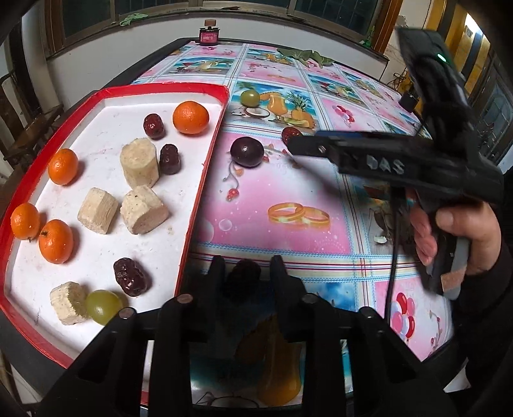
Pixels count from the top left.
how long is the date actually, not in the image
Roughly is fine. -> roughly 3 centimeters
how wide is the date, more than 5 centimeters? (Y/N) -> N
